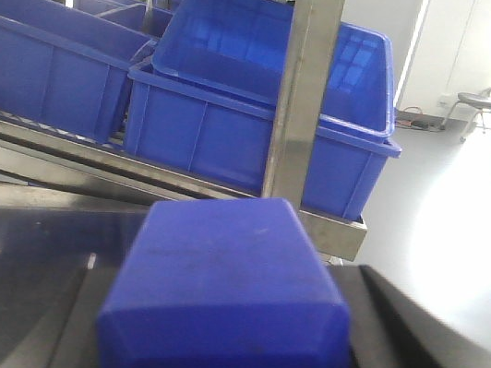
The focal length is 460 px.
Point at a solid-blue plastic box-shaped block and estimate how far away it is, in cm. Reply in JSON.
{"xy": [224, 314], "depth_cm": 7.2}
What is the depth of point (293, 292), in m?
0.075
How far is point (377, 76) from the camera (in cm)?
88.6
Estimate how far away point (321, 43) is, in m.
0.615
